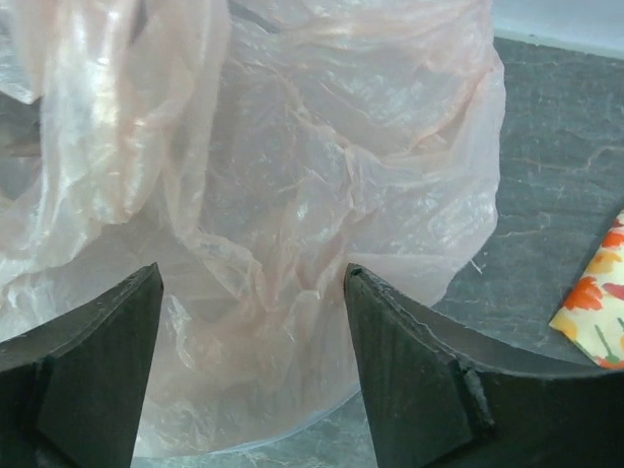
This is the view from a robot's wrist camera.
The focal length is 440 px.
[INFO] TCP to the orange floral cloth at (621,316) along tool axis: 10 cm.
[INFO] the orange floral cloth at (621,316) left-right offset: 33 cm right.
